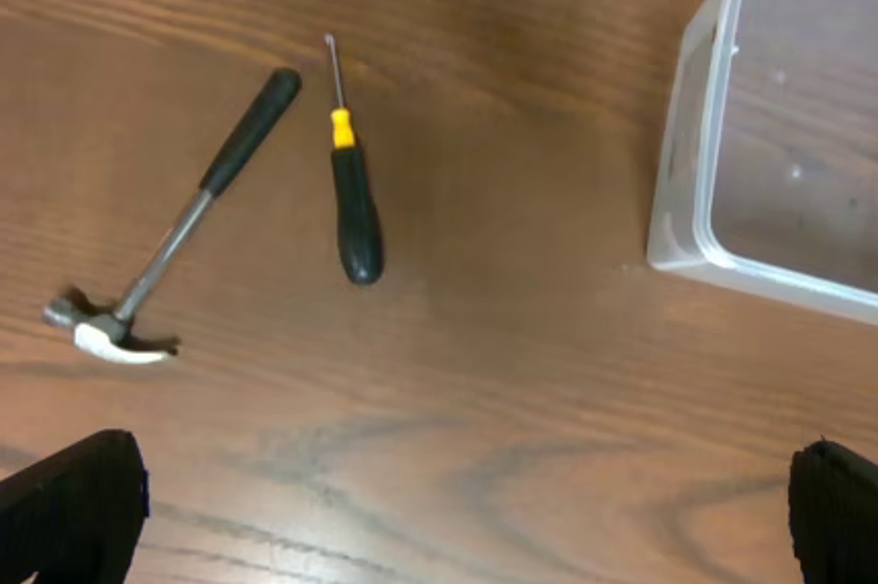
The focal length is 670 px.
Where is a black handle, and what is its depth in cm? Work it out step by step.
Pixel: (282, 86)
Edges: (211, 190), (293, 71)
Apparent span = √((293 − 211)² + (190 − 71)²) = 145 px
Real span ≈ 8.2 cm
Depth = focal length × real span / apparent span = 670 × 8.2 / 145 = 37.9 cm
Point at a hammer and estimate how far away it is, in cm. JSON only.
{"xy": [101, 327], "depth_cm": 33.7}
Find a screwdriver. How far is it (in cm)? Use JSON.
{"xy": [358, 219], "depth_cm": 36.2}
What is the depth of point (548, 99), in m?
0.401
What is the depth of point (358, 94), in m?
0.388
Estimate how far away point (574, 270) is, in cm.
38.4
